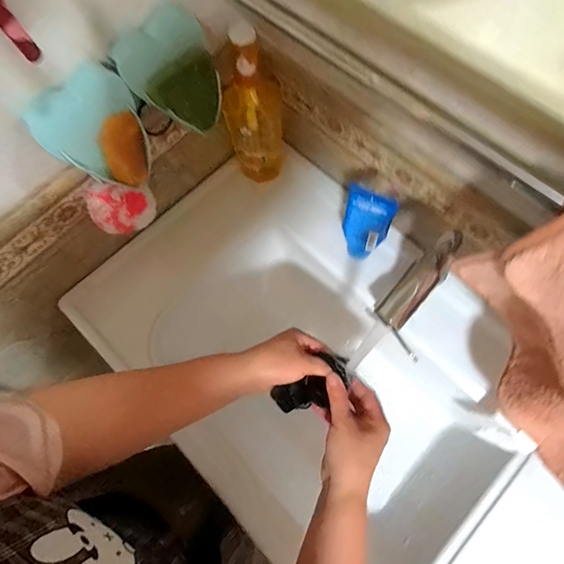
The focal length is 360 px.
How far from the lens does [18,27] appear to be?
234 millimetres

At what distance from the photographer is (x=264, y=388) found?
0.41 metres

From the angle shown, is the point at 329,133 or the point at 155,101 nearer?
the point at 155,101

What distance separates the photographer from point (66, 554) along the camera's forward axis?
0.746ft

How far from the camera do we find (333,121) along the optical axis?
50.6cm

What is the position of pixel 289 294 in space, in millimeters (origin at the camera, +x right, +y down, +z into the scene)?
(17, 29, 830)

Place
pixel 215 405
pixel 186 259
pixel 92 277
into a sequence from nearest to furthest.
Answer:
pixel 215 405, pixel 92 277, pixel 186 259

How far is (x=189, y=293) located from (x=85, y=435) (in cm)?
37.0

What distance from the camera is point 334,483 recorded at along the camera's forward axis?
0.35 meters

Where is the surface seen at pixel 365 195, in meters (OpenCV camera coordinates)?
(0.110, -0.114, 0.467)

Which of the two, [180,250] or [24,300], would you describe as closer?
[24,300]

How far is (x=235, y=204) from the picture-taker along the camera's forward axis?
0.65 metres

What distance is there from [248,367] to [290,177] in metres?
0.37

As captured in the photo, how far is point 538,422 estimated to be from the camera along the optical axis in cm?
39.2

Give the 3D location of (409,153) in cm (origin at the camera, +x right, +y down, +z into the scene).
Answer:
(15.8, -15.8, 44.0)

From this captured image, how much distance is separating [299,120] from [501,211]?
0.32m

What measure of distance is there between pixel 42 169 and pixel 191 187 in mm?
254

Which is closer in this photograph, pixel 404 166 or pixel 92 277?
pixel 404 166

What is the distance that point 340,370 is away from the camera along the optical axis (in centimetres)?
41.4

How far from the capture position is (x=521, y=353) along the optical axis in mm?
409

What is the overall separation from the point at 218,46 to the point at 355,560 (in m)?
0.60

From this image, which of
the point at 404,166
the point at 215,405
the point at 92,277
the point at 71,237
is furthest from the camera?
the point at 92,277

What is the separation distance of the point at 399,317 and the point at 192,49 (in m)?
0.36
